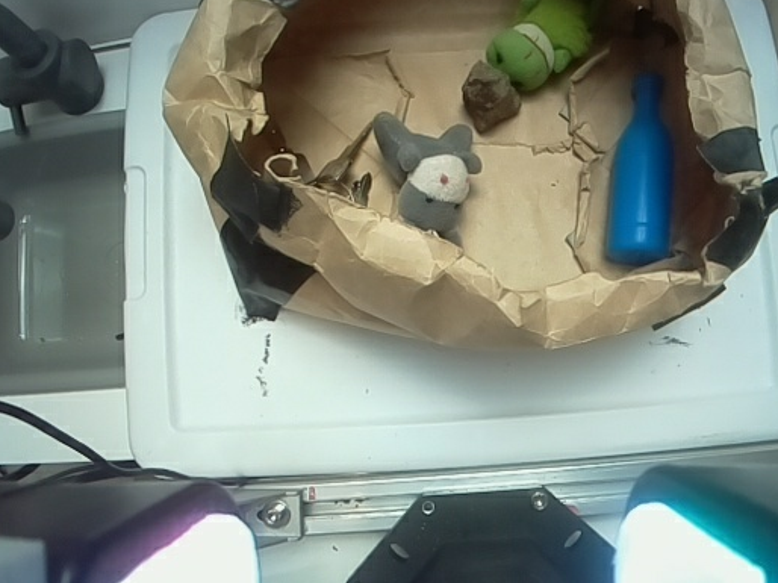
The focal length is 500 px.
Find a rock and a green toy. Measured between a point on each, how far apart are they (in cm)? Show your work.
Rock: pixel (491, 97), depth ~ 27.6 cm
Green toy: pixel (547, 40), depth ~ 27.0 cm
Difference across the image ~ 4.4 cm
Depth difference = 27.6 - 27.0 = 0.6 cm
Straight-line distance = sqrt(difference across the image**2 + depth difference**2) = sqrt(4.4**2 + 0.6**2) = 4.4 cm
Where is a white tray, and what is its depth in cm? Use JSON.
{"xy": [295, 395], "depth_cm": 28.9}
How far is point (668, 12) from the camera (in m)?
0.21
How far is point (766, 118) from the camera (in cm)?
28.7
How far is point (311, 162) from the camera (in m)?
0.30
